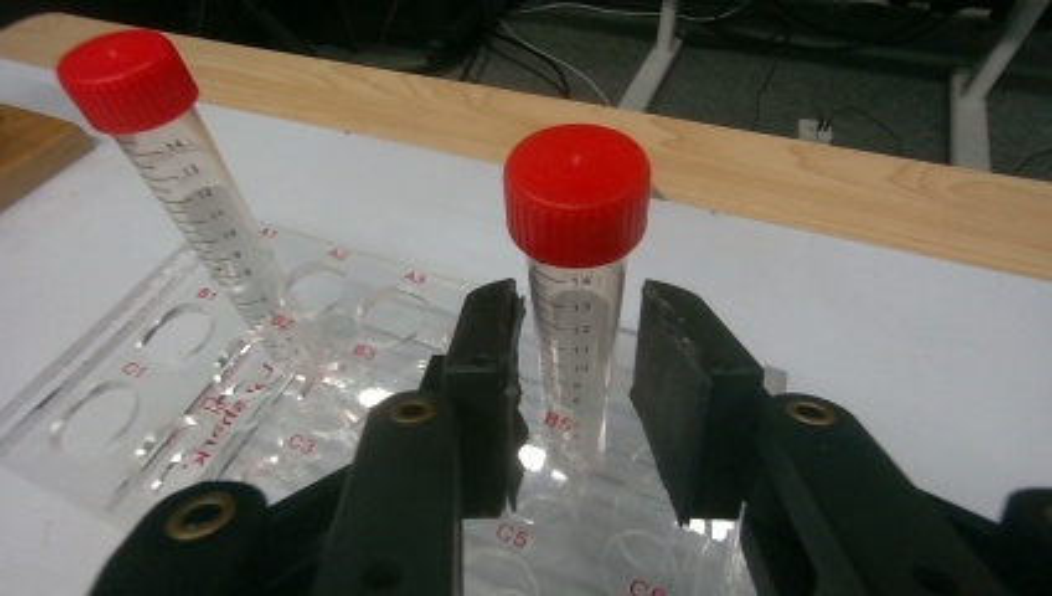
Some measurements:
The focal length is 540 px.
**How far should the jaws open to grab the red cap @ (x=130, y=85) in m?**
0.020

**Which object lies further away from the lens, the red cap @ (x=130, y=85) or the red-capped test tube @ (x=579, y=167)?**
red cap

